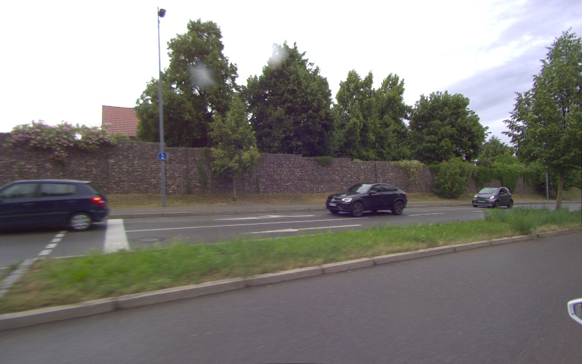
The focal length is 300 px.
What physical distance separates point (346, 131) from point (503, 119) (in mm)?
15649

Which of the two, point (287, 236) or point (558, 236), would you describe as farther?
point (558, 236)

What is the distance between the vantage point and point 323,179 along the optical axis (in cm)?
2452

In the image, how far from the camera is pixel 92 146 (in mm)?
16066

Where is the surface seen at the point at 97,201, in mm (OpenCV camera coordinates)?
(-5875, 498, 8959)

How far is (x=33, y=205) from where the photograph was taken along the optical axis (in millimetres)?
8244

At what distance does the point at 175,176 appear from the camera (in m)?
18.4

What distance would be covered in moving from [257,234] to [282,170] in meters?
15.6

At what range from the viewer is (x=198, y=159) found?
62.9ft

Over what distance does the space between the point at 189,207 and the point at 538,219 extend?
1395 centimetres

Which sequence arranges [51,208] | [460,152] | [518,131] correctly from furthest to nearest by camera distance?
[460,152] → [518,131] → [51,208]

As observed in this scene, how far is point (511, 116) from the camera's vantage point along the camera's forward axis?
14.0 meters

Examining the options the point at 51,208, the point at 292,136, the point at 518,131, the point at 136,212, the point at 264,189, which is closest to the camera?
the point at 51,208

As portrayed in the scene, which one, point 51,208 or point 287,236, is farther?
point 51,208

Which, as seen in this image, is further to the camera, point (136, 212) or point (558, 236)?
point (136, 212)

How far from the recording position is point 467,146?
115 ft

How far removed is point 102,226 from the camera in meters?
9.03

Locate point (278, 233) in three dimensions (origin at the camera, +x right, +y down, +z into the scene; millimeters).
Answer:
(-380, 1230, 7835)

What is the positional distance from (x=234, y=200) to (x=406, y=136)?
26275 mm

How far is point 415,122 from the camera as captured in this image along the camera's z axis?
37.9 m

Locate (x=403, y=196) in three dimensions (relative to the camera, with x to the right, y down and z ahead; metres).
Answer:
(5.94, 0.63, 16.07)

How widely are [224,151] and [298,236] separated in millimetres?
13021

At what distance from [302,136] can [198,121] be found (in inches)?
330
